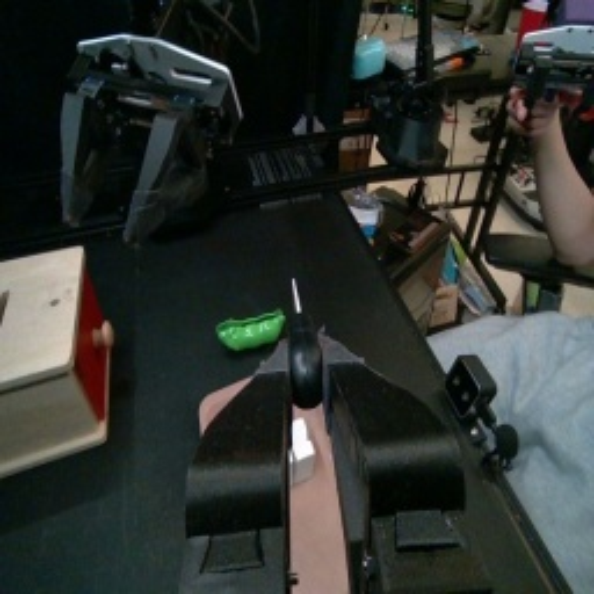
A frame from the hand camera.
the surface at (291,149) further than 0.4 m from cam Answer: yes
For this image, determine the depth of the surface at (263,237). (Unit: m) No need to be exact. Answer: 0.62 m
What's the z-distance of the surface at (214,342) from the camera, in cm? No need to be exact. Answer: 49 cm
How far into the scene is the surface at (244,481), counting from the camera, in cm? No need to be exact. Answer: 7 cm
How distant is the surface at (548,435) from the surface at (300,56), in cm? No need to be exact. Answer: 70 cm
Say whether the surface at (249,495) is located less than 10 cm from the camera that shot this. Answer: yes
